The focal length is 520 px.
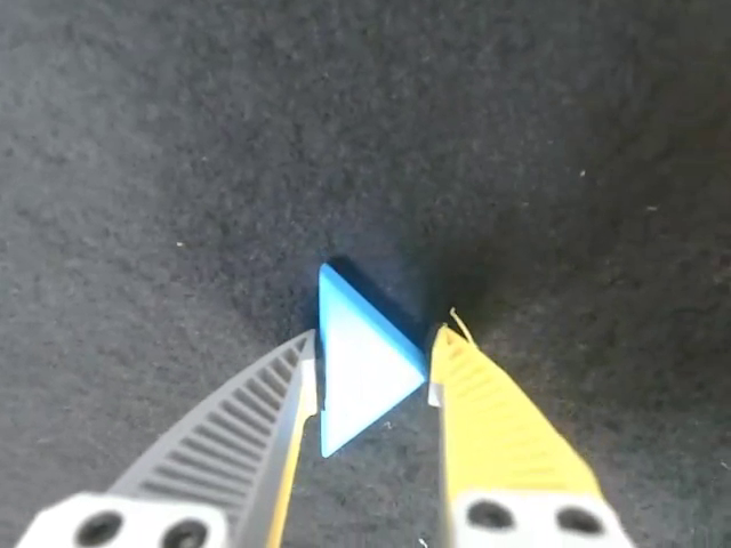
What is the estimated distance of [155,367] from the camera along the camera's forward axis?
115 millimetres

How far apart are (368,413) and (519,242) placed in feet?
0.160

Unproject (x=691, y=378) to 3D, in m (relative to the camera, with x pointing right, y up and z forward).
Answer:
(0.075, -0.025, 0.116)

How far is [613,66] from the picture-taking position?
8.9cm

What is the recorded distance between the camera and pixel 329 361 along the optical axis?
111 millimetres

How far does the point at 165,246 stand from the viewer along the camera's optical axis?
10.3 cm

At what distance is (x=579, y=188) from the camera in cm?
9.7

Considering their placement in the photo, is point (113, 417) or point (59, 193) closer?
point (59, 193)

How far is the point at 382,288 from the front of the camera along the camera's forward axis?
4.22 inches

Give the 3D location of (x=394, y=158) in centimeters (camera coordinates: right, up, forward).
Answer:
(0.8, 2.0, 9.4)

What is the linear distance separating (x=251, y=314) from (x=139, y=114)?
0.143 feet

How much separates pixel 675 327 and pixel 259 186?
0.091 meters

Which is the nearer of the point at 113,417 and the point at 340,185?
the point at 340,185

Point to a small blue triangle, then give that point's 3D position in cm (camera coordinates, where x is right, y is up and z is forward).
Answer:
[360, 365], at (0.1, -2.1, 11.1)

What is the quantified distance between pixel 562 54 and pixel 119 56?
0.075 meters

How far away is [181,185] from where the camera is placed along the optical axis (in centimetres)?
9.7

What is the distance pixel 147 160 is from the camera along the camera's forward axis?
95 millimetres

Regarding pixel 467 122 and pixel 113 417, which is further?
pixel 113 417
